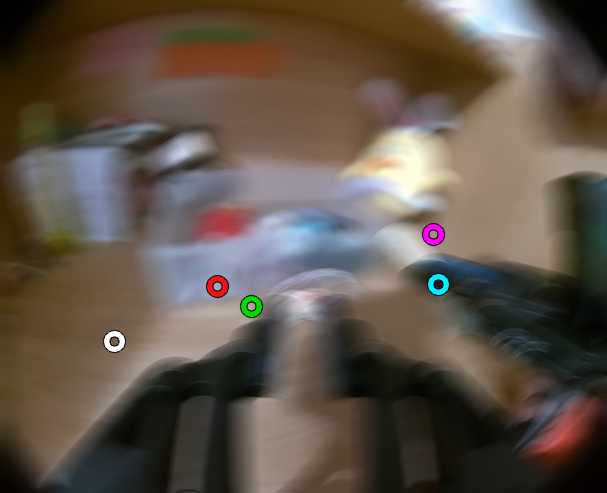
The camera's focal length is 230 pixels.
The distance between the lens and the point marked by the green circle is 22.4 cm.
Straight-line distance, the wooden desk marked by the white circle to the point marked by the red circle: 12.2 cm.
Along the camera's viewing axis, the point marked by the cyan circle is 13.9 cm out.
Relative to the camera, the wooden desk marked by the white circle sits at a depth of 14.9 cm.
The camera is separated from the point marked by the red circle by 20.2 cm.
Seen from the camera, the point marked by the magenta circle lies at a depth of 41.9 cm.
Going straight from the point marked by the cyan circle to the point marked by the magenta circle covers 33.2 cm.
